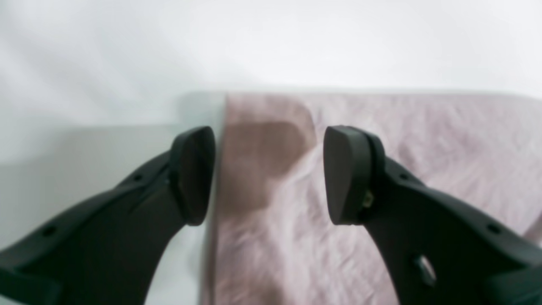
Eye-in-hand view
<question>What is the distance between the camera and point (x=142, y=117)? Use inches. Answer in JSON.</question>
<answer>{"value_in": 4.5}</answer>
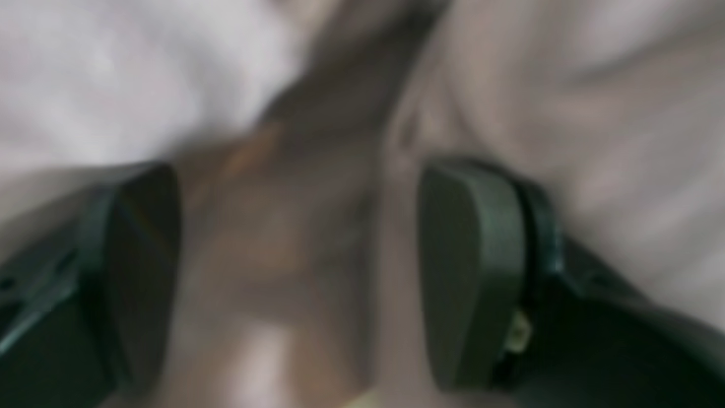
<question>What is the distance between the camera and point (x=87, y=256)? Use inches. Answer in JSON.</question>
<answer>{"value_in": 2.9}</answer>
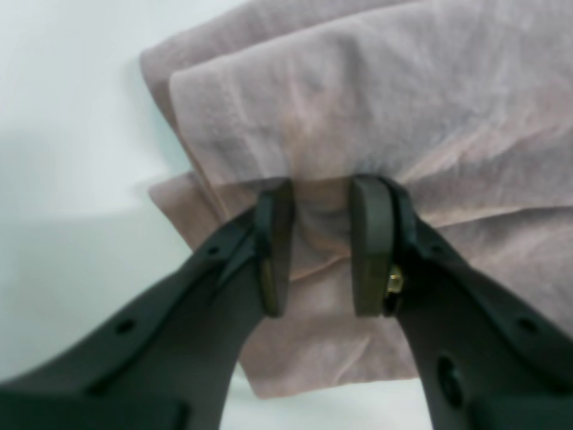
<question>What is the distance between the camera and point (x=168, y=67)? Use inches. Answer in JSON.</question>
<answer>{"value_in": 4.2}</answer>
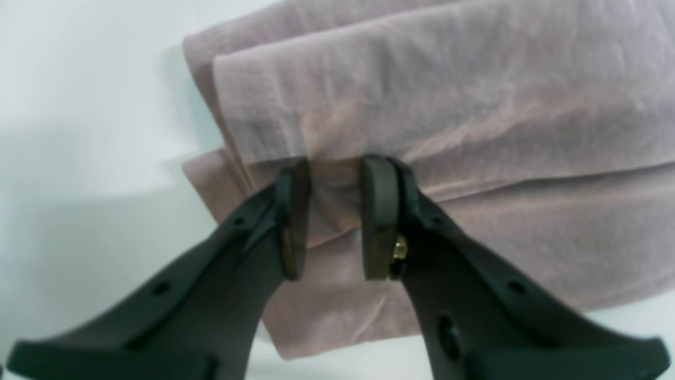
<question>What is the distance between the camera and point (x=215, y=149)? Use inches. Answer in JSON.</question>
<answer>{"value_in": 4.5}</answer>
